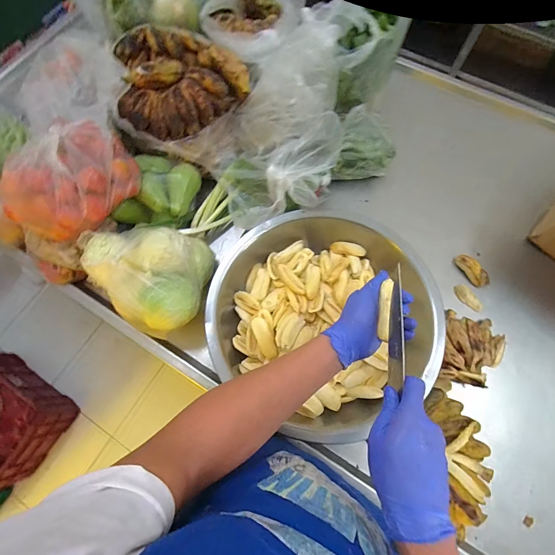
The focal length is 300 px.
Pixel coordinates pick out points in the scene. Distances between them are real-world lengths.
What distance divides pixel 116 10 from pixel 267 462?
0.984 metres

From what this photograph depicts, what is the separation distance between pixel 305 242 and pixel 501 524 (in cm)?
67.9

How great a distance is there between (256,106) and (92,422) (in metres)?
1.362

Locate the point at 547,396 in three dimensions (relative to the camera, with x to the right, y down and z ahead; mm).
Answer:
(571, 251, 645)

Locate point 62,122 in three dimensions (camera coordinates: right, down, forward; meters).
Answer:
(-0.425, -0.306, 0.601)

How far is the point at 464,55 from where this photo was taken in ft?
4.491

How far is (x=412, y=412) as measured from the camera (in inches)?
13.13

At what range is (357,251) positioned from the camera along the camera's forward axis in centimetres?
68.9

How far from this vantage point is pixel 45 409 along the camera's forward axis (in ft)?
3.872

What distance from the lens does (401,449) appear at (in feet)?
1.043

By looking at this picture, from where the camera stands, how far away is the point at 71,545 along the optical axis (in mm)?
184

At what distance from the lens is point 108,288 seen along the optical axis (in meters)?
0.586

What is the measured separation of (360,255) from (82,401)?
1.316 meters

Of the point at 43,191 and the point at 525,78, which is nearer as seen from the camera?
the point at 43,191

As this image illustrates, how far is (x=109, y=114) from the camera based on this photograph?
695 millimetres

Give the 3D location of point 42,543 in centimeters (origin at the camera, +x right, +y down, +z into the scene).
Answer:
(-13.6, 15.5, 17.7)

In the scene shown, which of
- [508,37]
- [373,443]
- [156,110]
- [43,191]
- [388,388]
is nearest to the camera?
[373,443]

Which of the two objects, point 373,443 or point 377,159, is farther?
point 377,159

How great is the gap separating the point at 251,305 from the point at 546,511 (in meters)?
0.688

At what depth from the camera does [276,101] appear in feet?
2.147

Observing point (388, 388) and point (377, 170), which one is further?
point (377, 170)

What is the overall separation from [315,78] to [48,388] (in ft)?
4.806

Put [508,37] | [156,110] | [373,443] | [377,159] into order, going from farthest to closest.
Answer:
[508,37] > [377,159] > [156,110] > [373,443]
